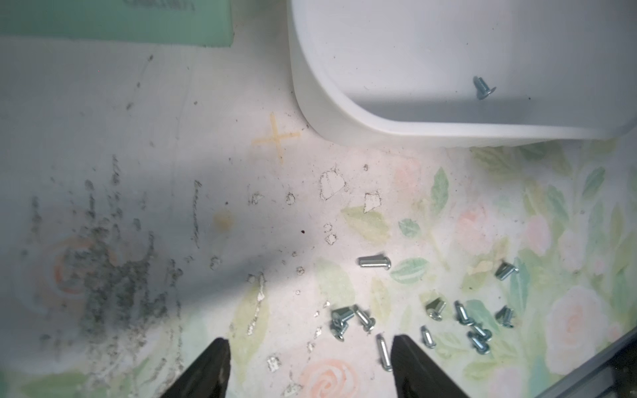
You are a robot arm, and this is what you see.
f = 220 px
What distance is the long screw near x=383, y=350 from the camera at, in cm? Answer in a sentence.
The camera sees the long screw near x=383, y=350 at a depth of 18.0 centimeters.
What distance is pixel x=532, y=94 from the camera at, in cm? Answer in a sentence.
The camera sees pixel x=532, y=94 at a depth of 20.2 centimeters.
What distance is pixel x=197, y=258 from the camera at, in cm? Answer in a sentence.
The camera sees pixel x=197, y=258 at a depth of 14.5 centimeters.
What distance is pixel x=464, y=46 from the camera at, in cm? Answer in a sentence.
The camera sees pixel x=464, y=46 at a depth of 18.7 centimeters.
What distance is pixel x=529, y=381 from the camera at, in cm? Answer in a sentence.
The camera sees pixel x=529, y=381 at a depth of 22.3 centimeters.
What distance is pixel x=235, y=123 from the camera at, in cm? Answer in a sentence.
The camera sees pixel x=235, y=123 at a depth of 14.8 centimeters.
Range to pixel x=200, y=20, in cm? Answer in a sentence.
In this image, the depth of pixel x=200, y=20 is roughly 12.1 centimeters.
